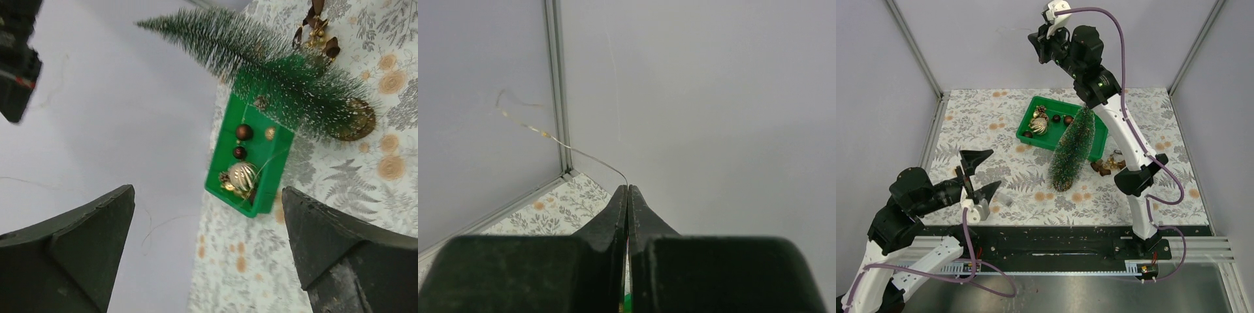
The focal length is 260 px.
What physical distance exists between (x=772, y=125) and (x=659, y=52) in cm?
23.0

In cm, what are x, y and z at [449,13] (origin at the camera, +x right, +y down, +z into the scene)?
(-33.6, -27.2, 47.1)

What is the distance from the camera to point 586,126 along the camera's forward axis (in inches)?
28.94

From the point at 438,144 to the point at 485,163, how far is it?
0.127 m

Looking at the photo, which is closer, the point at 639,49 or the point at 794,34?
the point at 794,34

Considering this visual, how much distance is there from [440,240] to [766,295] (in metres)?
0.859

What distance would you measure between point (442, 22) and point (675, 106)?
463 millimetres

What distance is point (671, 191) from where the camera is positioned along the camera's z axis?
0.610 metres

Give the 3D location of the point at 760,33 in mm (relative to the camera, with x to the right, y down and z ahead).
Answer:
(177, -171, 343)

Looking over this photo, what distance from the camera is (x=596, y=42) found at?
0.560 meters

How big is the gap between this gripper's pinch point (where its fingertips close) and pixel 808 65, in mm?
320

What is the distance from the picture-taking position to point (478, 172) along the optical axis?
677 mm

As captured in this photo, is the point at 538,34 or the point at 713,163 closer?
the point at 713,163

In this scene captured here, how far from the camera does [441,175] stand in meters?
0.607

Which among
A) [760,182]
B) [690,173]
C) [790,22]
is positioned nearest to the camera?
[790,22]

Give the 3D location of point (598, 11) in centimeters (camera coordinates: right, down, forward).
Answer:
(-6.5, -30.2, 51.9)

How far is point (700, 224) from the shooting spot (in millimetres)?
596

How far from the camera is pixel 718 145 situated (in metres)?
0.465

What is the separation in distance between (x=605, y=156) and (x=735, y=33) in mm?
469

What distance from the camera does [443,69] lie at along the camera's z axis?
506 mm

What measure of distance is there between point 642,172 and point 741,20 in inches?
15.81

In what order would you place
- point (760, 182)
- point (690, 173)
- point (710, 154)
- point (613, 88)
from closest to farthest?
point (760, 182) → point (710, 154) → point (690, 173) → point (613, 88)

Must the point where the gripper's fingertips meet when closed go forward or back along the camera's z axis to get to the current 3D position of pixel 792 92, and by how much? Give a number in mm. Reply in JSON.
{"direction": "forward", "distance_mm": 199}

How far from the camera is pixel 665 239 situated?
0.109 feet

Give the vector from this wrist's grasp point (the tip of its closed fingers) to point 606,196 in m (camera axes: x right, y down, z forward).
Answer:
(-0.072, 0.100, 0.667)

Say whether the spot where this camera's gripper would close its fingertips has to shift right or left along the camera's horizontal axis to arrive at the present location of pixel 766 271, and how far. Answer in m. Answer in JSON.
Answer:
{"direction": "right", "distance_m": 0.018}

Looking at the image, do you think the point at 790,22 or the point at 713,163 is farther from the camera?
the point at 713,163
